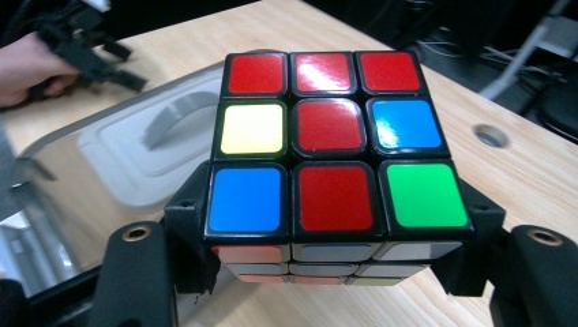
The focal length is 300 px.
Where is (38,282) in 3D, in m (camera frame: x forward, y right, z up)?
(0.262, -0.222, -0.106)

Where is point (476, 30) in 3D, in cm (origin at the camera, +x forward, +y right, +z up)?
(142.1, 91.4, 64.8)

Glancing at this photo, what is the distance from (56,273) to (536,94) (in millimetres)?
1171

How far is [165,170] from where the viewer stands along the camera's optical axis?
1.150 feet

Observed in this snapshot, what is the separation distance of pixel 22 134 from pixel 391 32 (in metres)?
1.706

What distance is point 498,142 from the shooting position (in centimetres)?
42.3

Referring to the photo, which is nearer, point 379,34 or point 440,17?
point 379,34

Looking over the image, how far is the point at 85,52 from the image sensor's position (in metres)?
0.370

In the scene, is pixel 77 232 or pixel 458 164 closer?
pixel 77 232

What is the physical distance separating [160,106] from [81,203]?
6.56 inches

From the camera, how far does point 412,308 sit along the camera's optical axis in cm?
26.9

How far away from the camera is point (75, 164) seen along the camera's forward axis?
1.133ft

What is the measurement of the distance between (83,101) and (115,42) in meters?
0.107

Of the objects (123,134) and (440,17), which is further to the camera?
(440,17)

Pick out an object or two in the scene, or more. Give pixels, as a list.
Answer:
- scrambled puzzle cube (333,164)

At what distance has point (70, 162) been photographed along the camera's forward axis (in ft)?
1.132

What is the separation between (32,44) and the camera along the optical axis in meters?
0.354

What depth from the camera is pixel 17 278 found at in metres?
0.263
